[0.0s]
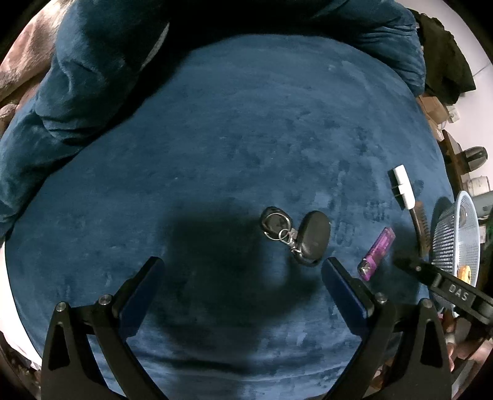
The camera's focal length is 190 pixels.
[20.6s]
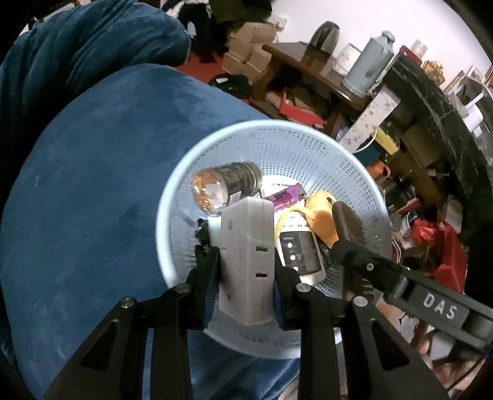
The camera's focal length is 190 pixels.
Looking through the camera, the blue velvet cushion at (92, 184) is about 0.217 m away.
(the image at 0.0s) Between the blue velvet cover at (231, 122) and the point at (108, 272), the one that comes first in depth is the point at (108, 272).
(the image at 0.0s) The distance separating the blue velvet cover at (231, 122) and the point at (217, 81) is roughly 0.074 m.
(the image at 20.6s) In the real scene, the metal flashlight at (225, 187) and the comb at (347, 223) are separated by 0.110 m, point to point.
